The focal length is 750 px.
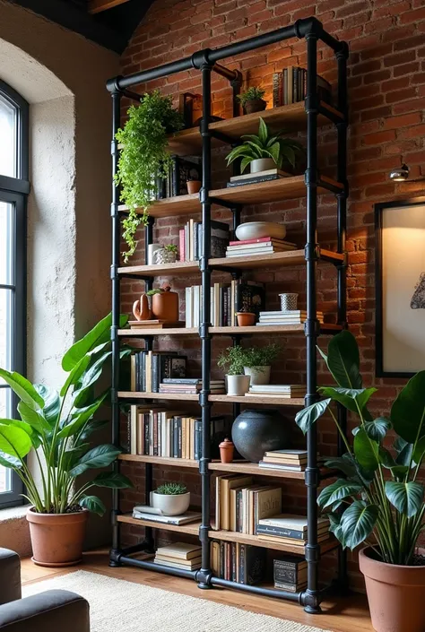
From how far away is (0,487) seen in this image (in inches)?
192

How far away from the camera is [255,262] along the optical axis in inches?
161

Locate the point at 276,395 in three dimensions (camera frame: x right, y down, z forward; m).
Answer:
(0.33, 0.42, 3.90)

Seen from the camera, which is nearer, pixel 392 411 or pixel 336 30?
pixel 392 411

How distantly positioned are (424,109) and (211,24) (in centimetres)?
161

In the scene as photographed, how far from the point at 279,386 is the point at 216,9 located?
248 cm

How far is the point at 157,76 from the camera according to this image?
14.5 ft

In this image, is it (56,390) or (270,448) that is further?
(56,390)

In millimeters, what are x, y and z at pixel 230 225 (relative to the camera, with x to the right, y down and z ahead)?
(114, -560, 4633)

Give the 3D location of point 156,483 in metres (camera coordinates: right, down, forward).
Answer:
(-0.37, 1.10, 4.90)

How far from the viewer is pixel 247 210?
455cm

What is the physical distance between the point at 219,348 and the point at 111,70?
2128 millimetres

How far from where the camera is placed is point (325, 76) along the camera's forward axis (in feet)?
13.9

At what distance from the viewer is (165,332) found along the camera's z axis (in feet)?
14.5

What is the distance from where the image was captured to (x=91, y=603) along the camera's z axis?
3.76 metres

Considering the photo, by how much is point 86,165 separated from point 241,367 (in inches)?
73.1

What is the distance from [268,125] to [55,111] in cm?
162

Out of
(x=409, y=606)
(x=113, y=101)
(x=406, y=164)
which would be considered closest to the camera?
(x=409, y=606)

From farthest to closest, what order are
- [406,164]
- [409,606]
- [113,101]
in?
[113,101]
[406,164]
[409,606]

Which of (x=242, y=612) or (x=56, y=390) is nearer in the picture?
(x=242, y=612)

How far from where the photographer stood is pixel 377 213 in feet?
13.1

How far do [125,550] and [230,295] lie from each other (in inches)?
67.3

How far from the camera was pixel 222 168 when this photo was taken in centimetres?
465
